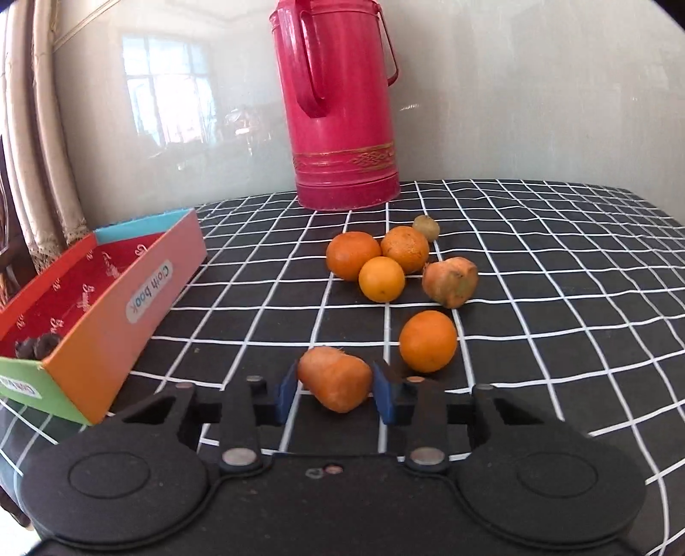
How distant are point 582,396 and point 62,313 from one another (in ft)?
1.524

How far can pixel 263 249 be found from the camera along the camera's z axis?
1.100 feet

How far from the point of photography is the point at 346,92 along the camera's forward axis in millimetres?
326

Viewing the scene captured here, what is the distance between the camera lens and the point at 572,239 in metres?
0.269

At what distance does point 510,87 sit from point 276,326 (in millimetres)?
523

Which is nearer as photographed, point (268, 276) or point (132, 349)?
point (132, 349)

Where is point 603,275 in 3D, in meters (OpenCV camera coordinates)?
(0.241, -0.014, 0.211)

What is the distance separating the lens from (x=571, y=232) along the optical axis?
283mm

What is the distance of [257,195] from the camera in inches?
20.62

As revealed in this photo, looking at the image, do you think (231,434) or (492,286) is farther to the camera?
(492,286)

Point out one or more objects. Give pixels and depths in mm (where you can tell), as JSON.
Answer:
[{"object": "small brownish-green fruit", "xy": [426, 228]}, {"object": "red thermos jug", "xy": [343, 120], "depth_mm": 346}, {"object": "single orange", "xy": [428, 341], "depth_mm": 154}, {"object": "black grid-pattern tablecloth", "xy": [535, 265], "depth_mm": 239}, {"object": "shallow multicoloured cardboard box", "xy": [141, 291], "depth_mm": 214}]

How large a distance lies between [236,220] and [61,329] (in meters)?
0.281

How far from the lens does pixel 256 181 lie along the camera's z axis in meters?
0.546

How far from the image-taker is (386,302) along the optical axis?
0.723 ft

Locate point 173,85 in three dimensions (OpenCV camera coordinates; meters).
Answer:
(-0.307, -0.392, 0.457)

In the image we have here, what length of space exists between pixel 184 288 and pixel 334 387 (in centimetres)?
22.3

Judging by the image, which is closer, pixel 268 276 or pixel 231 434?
pixel 231 434

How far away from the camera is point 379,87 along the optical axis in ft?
1.127
